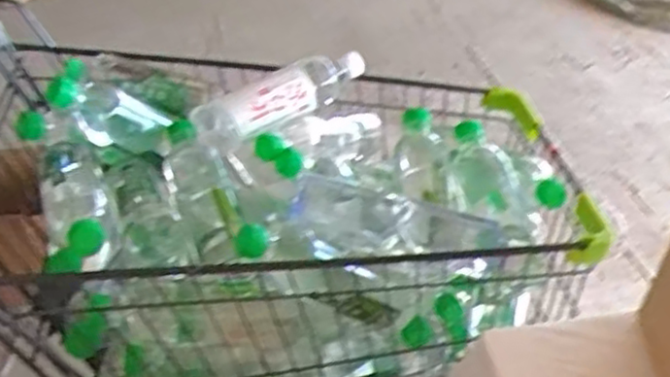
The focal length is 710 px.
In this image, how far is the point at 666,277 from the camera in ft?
1.86

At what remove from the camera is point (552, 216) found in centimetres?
82.9

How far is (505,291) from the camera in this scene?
0.73 m

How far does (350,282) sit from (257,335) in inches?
4.46

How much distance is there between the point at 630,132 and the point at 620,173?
248 mm

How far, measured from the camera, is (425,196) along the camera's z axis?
762 millimetres

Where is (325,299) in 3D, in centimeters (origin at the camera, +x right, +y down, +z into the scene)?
(-0.9, 10.4, 66.3)

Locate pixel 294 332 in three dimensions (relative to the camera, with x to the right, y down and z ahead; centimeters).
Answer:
(-4.0, 14.4, 70.9)

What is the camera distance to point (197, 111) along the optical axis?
80.8 centimetres

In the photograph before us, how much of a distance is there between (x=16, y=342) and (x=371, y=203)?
371 mm

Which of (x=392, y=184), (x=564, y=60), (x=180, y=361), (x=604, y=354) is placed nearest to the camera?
(x=604, y=354)

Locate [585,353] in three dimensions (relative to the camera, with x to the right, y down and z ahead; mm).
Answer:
(213, 140, 605)

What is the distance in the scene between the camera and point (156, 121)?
2.799 ft

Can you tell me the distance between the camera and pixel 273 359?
0.72m

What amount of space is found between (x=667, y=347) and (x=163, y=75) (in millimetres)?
641

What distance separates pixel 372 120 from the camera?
0.94 m

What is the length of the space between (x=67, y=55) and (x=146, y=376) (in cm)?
45.9

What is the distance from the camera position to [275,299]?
26.59 inches

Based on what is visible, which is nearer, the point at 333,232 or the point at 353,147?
the point at 333,232

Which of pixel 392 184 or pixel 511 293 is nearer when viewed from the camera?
pixel 511 293

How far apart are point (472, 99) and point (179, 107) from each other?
0.38 metres

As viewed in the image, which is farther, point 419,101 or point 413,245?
point 419,101

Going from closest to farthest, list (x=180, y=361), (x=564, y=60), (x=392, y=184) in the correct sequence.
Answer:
(x=180, y=361), (x=392, y=184), (x=564, y=60)
